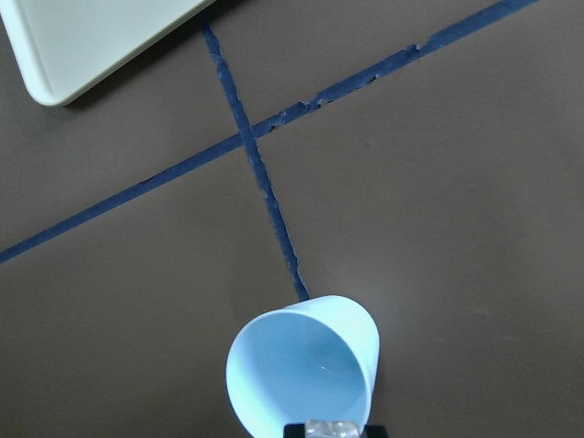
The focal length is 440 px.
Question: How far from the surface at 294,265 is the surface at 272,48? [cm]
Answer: 15.3

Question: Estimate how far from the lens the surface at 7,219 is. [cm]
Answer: 41.7

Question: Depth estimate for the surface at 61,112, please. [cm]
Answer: 38.3

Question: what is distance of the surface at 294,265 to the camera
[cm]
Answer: 30.8

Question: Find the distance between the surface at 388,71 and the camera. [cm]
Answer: 27.7

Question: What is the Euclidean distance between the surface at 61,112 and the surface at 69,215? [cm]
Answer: 9.0

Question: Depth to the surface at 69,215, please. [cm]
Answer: 38.7

